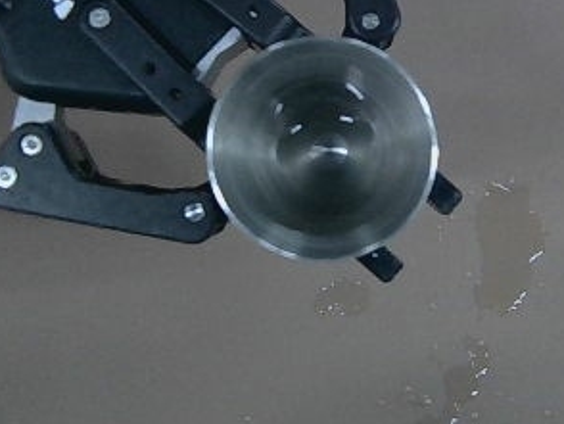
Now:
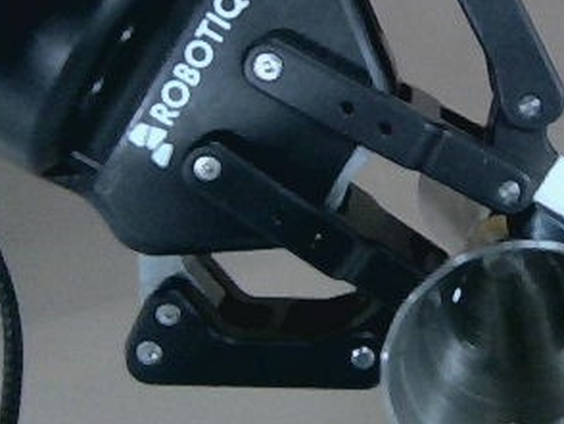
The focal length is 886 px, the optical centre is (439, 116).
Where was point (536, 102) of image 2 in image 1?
[375, 18]
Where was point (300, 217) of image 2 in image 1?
[168, 71]
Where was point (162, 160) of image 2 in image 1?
[62, 12]
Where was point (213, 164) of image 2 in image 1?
[106, 15]
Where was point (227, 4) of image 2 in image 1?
out of view
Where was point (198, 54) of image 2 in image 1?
out of view
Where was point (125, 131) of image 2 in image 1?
out of view
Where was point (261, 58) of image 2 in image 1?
out of view
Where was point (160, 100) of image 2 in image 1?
out of view
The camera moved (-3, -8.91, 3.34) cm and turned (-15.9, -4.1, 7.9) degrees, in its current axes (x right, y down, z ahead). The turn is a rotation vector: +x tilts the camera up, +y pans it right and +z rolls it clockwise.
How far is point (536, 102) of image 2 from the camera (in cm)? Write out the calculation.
Match in image 1: (375, 18)
Lens distortion: small
Corrected for the turn = (375, 18) rotated by (15.9, 4.1, -7.9) degrees = (405, -238)
Parallax in y = -238 - 102 = -340 px
Pixels from centre = -238 - 116 = -354 px
Depth = (focal length * move down - pixels from centre * move ahead) / parallax = (886 * (-8.91) - (-354) * 3.34) / (-340) = (-7894.26 - (-1182.36)) / (-340) = -6711.9 / (-340) = 19.7 cm
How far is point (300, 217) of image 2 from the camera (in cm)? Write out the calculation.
Match in image 1: (168, 71)
Lens distortion: small
Corrected for the turn = (168, 71) rotated by (15.9, 4.1, -7.9) degrees = (204, -146)
Parallax in y = -146 - 217 = -363 px
Pixels from centre = -146 - 116 = -262 px
Depth = (focal length * move down - pixels from centre * move ahead) / parallax = (886 * (-8.91) - (-262) * 3.34) / (-363) = (-7894.26 - (-875.08)) / (-363) = -7019.18 / (-363) = 19.3 cm
